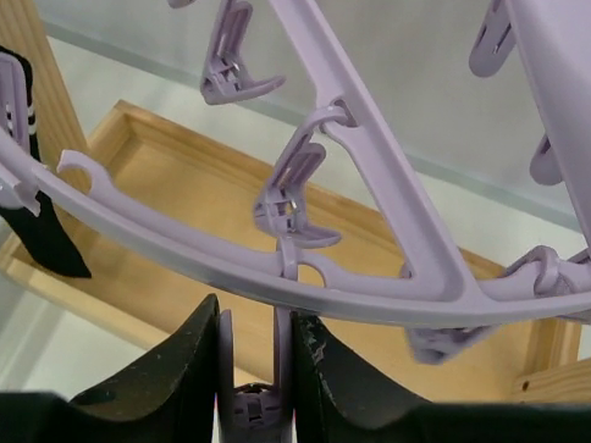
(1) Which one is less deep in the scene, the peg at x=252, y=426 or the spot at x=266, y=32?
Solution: The peg at x=252, y=426
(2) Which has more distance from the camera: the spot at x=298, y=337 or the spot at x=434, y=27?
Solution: The spot at x=434, y=27
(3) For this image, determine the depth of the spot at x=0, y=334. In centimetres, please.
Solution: 46.1 centimetres
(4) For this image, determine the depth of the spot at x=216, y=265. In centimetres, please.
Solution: 10.4 centimetres
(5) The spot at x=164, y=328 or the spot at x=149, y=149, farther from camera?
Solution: The spot at x=149, y=149
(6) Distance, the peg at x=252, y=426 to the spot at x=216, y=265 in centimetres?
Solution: 4.4 centimetres
